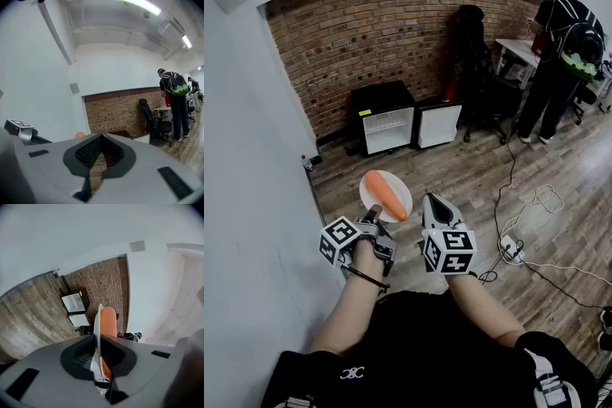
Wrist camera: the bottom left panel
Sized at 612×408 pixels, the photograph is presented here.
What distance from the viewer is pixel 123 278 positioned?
1172 mm

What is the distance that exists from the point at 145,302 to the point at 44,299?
2111mm

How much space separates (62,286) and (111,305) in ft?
4.30

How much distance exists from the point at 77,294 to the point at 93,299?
56.5 cm

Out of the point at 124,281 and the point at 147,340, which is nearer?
the point at 124,281

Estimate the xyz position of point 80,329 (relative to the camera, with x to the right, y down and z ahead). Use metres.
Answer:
(-0.606, 0.691, 1.602)

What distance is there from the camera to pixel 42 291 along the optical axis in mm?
694

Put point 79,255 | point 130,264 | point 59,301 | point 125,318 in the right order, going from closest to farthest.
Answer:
point 79,255, point 130,264, point 59,301, point 125,318

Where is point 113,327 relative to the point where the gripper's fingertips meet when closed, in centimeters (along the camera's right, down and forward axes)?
(2.6, -0.9, 0.7)

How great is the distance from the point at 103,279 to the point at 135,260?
71.2 centimetres

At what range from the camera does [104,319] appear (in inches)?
4.68

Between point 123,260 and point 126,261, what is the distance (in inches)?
3.71

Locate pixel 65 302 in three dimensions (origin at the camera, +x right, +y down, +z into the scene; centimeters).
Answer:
(-75.9, -7.1, 112.1)

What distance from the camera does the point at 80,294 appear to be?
1.00 metres

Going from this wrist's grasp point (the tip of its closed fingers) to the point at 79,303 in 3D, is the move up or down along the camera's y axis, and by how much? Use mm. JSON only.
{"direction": "up", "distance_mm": 103}

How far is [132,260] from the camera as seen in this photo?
82.9 cm

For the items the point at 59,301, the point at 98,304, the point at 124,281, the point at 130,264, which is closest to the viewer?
the point at 130,264

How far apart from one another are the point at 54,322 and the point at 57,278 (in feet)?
2.91

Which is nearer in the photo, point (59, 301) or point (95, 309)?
point (59, 301)

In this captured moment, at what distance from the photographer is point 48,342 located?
643 millimetres

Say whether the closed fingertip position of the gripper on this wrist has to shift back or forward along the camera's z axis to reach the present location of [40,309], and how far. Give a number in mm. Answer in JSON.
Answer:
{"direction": "forward", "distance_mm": 525}

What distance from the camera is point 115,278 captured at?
1185mm

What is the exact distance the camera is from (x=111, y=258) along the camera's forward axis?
94.7cm

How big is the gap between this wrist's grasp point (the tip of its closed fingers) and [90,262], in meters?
1.15

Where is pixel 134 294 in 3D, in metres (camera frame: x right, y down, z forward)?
(0.706, -0.251, 1.228)

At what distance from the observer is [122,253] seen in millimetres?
741

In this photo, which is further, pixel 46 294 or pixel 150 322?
pixel 150 322
